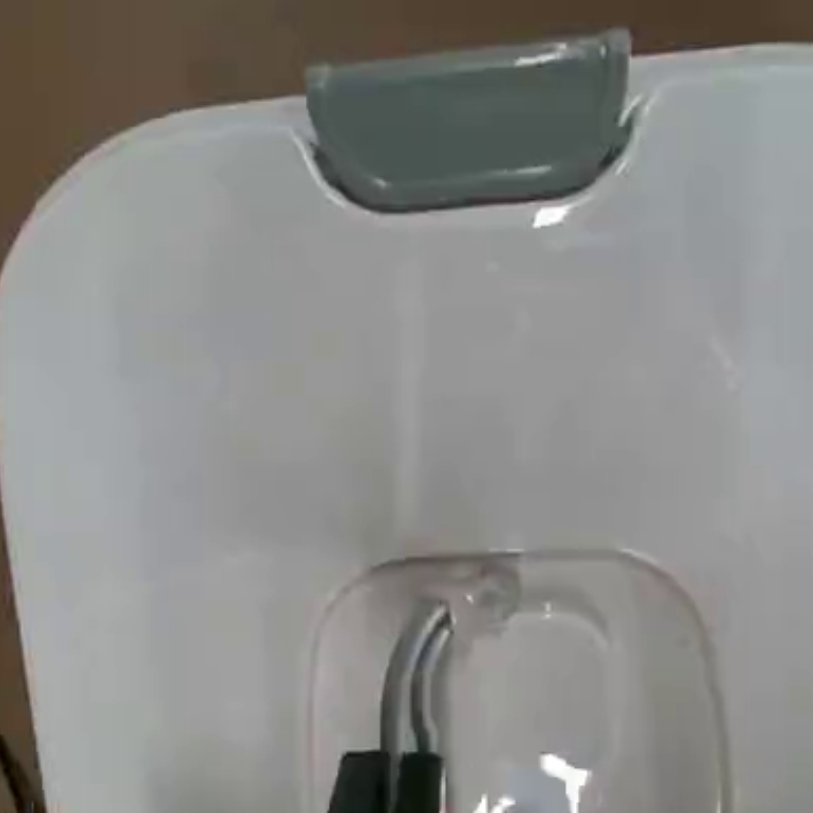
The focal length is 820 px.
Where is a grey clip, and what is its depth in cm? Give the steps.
Location: (493, 123)
Edge pixels: (317, 145), (621, 109)
Size in pixels = sqrt((621 - 317)^2 + (145 - 109)^2) = 306 px
Real size ≈ 5.7 cm
Distance from the camera = focal length * real size / size in pixels = 820 * 5.7 / 306 = 15.3 cm
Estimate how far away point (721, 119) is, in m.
0.15
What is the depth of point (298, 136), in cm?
15.6
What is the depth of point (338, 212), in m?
0.16
